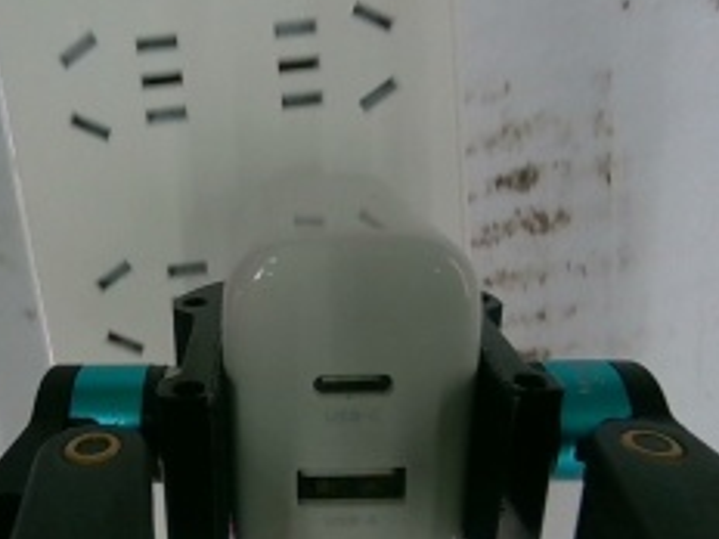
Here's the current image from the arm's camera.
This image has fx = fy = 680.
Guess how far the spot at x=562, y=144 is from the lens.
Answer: Looks like 16.6 centimetres.
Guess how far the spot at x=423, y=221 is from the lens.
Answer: Looks like 13.4 centimetres.
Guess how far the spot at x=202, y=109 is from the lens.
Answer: Looks like 12.3 centimetres.
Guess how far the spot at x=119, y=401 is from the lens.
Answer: Looks like 8.0 centimetres.
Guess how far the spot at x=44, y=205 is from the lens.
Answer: Looks like 12.1 centimetres.
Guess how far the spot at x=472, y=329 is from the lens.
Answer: Looks like 8.7 centimetres.
